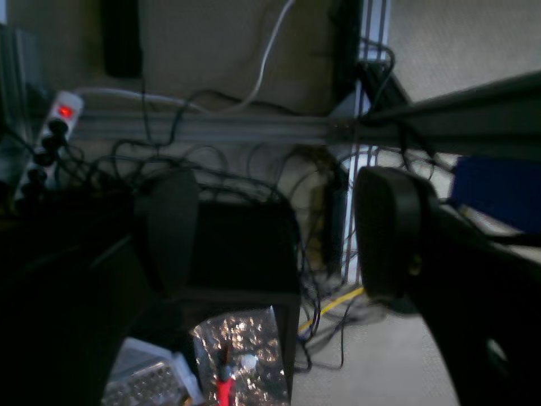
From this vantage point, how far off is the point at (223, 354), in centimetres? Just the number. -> 37.2
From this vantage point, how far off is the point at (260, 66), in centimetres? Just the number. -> 44.2
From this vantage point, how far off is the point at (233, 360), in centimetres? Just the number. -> 37.4
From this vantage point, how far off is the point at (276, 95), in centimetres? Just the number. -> 44.9
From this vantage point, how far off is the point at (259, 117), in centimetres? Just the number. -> 45.6
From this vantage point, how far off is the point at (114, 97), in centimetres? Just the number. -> 45.5
